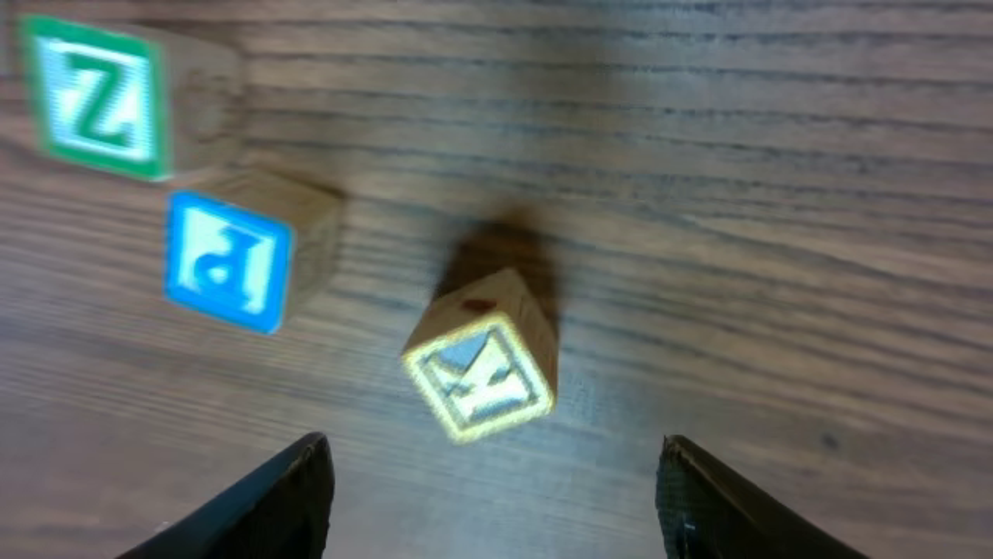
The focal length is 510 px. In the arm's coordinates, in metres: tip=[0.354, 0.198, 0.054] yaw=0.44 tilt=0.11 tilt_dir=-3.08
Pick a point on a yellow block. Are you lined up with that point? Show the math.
Yellow block: pixel (483, 365)
Where the gripper would land: (504, 379)
Error right in the image ≈ -0.005 m
Error up in the image ≈ 0.003 m
Image right, in the arm's axes = (cos(yaw), sin(yaw)) = (cos(0.44), sin(0.44)) = (0.905, 0.426)
Image up, in the arm's axes = (-sin(yaw), cos(yaw)) = (-0.426, 0.905)
Move = error right · image right + error up · image up = -0.005 · (0.905, 0.426) + 0.003 · (-0.426, 0.905) = (-0.006, 0.001) m
Target = tip + move = (0.354, 0.198) + (-0.006, 0.001) = (0.348, 0.199) m
Length of the move = √((-0.006)² + 0.001²) = 0.006 m
Lined up (within 0.02 m)? 0.006 < 0.02, so yes
